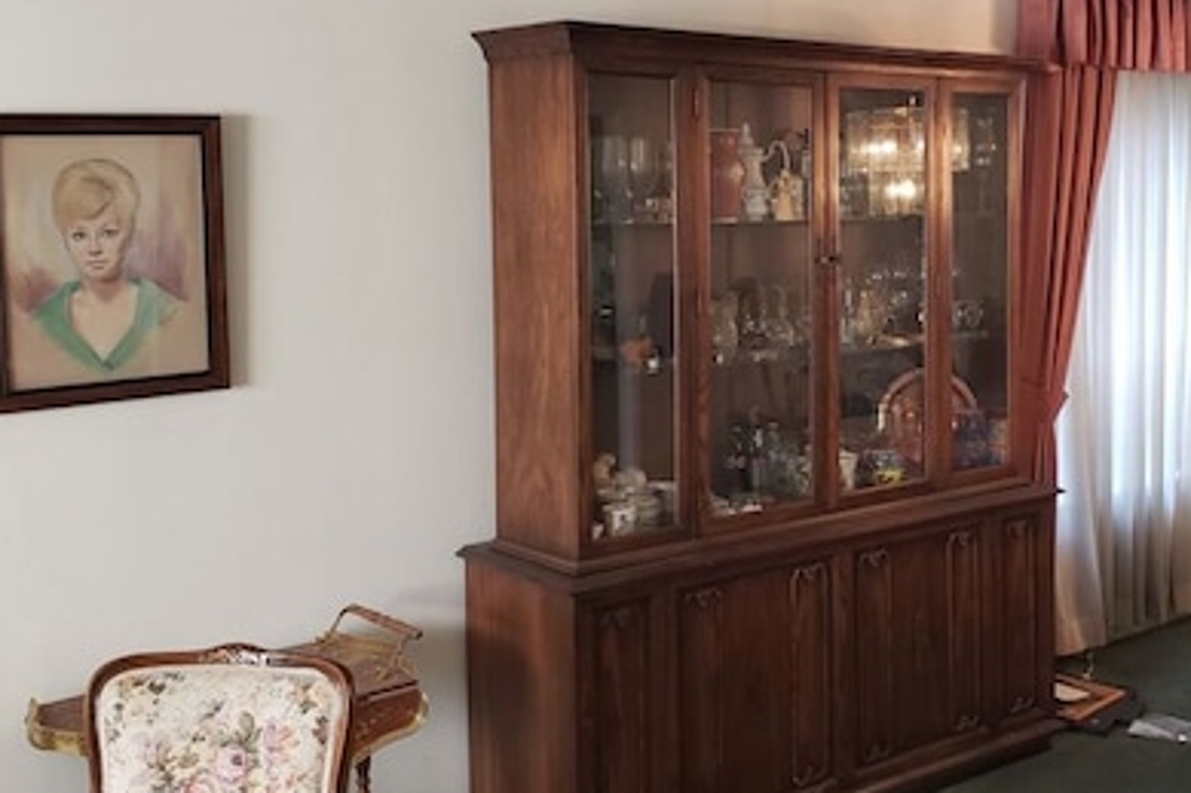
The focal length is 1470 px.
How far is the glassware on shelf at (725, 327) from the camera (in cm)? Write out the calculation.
Opposite edges: (724, 292), (725, 364)
True size ≈ 16.7 cm
Size in the image = sqrt((725 - 724)^2 + (364 - 292)^2) = 72 px
Distance = focal length * true size / size in the image = 1470 * 16.7 / 72 = 341.0 cm
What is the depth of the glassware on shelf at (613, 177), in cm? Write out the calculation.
Opposite edges: (612, 133), (614, 221)
True size ≈ 19.1 cm
Size in the image = sqrt((614 - 612)^2 + (221 - 133)^2) = 88 px
Distance = focal length * true size / size in the image = 1470 * 19.1 / 88 = 319.1 cm
